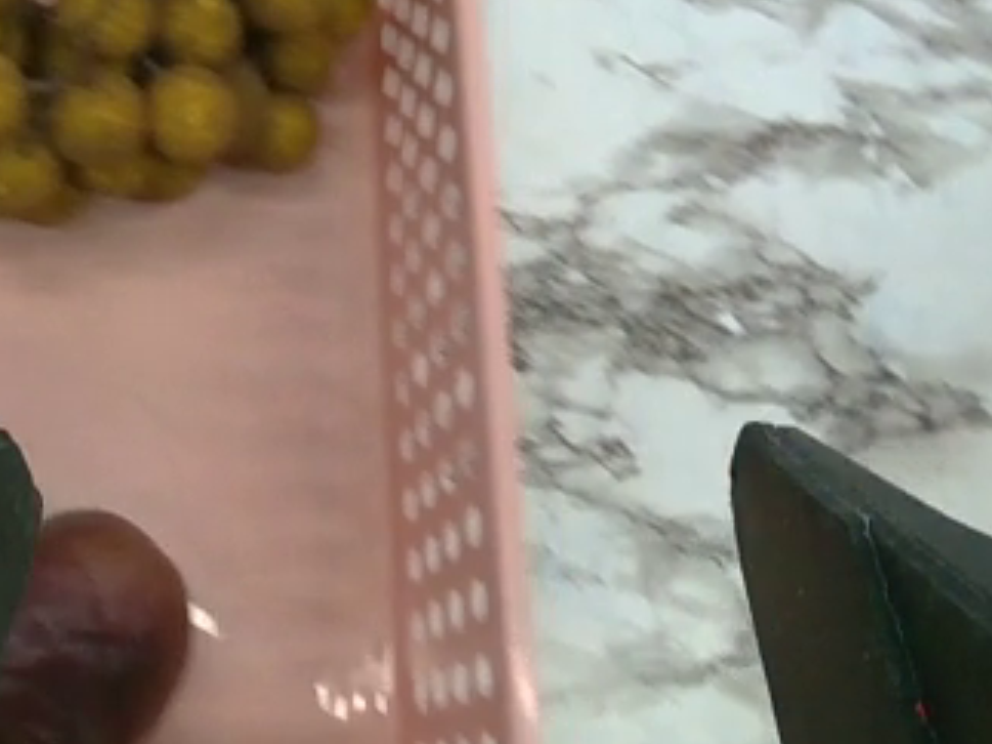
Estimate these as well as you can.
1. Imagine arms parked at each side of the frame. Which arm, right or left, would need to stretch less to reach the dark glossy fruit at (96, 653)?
left
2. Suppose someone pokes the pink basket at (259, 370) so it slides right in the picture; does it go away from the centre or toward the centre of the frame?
toward the centre
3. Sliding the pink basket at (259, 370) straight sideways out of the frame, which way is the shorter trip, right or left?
left
